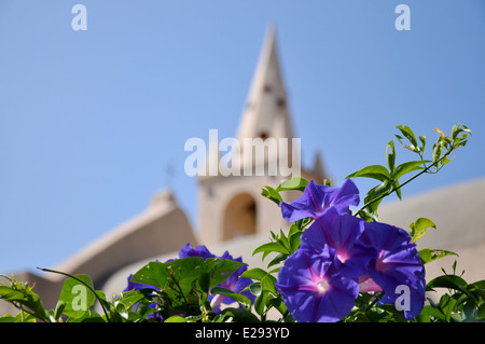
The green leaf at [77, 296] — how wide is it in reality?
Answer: 1.4 in.
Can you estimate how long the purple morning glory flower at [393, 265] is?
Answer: 3.2 in.
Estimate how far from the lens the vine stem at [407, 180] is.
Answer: 29.6 in.
